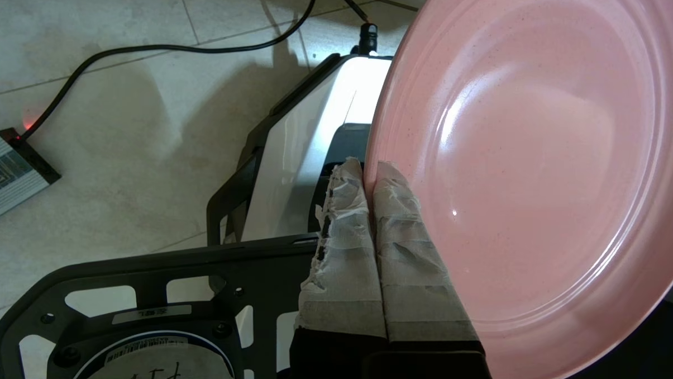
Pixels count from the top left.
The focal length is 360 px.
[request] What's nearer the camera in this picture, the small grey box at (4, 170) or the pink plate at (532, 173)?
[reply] When the small grey box at (4, 170) and the pink plate at (532, 173) are compared by distance to the camera, the closer is the pink plate.
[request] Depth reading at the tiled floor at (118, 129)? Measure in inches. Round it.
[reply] The image puts the tiled floor at (118, 129) at a depth of 24 inches.
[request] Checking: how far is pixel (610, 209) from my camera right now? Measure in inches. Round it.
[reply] In this image, the depth of pixel (610, 209) is roughly 8 inches.
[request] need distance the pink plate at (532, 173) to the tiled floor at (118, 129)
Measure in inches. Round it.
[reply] Between the pink plate at (532, 173) and the tiled floor at (118, 129), the distance is 25 inches.
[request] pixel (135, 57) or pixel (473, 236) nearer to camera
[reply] Depth-wise, of pixel (135, 57) and pixel (473, 236), the nearer is pixel (473, 236).
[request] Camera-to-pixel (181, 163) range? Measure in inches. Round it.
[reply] From the lens, pixel (181, 163) is about 26 inches away.
